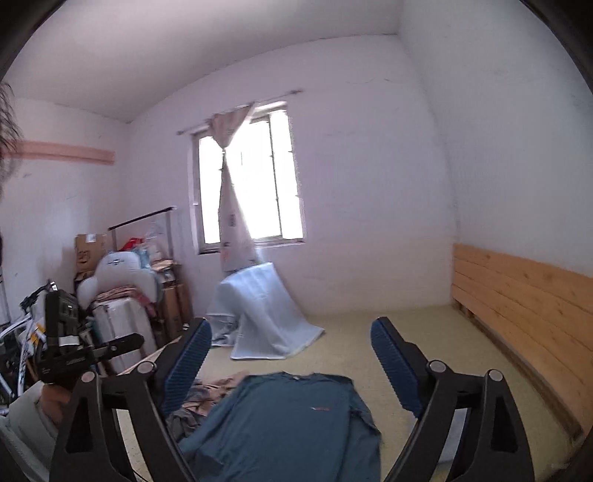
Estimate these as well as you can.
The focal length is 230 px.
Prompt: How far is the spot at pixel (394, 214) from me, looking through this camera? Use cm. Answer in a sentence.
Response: The spot at pixel (394, 214) is at a depth of 146.7 centimeters.

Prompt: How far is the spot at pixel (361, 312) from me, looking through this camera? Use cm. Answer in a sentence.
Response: The spot at pixel (361, 312) sits 159.5 centimeters from the camera.

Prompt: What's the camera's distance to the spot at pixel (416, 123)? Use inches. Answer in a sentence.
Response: The depth of the spot at pixel (416, 123) is 52.0 inches.

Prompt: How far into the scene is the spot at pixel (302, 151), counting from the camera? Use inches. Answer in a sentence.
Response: The spot at pixel (302, 151) has a depth from the camera of 62.3 inches.

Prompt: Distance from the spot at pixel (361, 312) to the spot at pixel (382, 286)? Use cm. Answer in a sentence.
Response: The spot at pixel (382, 286) and the spot at pixel (361, 312) are 24.2 centimeters apart.

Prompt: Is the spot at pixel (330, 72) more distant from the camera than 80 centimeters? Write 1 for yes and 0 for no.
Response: 1

